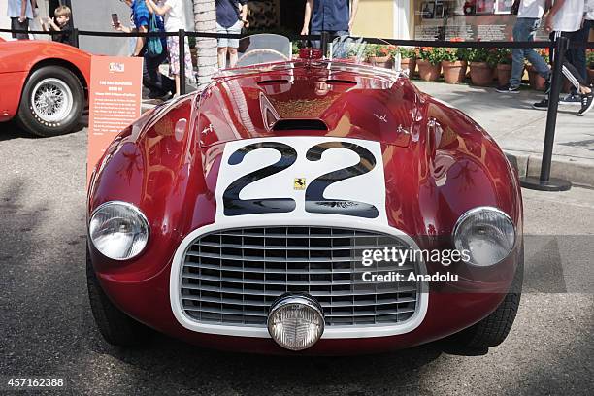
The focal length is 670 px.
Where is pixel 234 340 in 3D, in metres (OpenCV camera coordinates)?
(-0.23, 0.52, 2.43)

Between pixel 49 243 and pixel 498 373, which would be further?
pixel 49 243

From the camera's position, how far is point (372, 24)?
12.1m

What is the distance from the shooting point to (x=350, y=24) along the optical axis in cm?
738

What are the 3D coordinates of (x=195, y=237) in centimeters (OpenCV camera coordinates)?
(-36, 14, 239)

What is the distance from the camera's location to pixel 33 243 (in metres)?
4.20

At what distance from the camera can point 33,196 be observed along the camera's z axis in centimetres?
526

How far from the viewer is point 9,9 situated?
11.5 m

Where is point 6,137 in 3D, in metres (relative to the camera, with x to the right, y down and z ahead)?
(-3.24, -0.68, 7.48)

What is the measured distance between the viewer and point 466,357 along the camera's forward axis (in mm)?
2855

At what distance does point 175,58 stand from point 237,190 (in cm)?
644

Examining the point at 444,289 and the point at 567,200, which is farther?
the point at 567,200

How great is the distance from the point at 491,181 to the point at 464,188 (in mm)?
155

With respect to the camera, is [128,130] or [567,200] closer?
[128,130]

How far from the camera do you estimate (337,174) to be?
99.5 inches

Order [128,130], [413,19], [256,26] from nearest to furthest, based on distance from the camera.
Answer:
[128,130] → [413,19] → [256,26]

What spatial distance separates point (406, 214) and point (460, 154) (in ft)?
1.75

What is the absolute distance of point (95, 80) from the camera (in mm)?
5184

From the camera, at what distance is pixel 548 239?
4.33 m

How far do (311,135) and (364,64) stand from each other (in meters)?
1.44

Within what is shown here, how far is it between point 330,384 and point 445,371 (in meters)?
0.49

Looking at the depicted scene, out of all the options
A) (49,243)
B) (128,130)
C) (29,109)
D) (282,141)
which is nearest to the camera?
(282,141)

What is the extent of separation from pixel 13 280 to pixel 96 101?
77.7 inches
